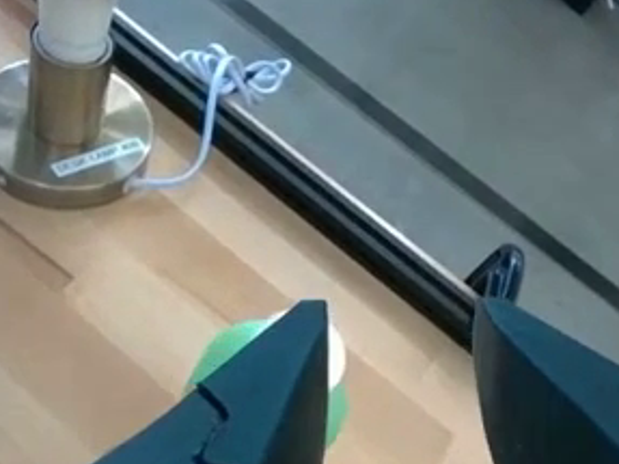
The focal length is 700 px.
estimated depth of the spot at 16,216: 37.8 cm
d(the spot at 193,311, the spot at 54,76): 13.8 cm
the spot at 42,52 camera range: 34.4 cm
measured depth of the spot at 80,55: 34.5 cm
measured depth of the spot at 193,184: 42.7 cm
the spot at 193,311 depth value: 38.0 cm
the spot at 54,76 camera distance: 35.1 cm
camera-to-spot at 320,197 distance: 43.4 cm
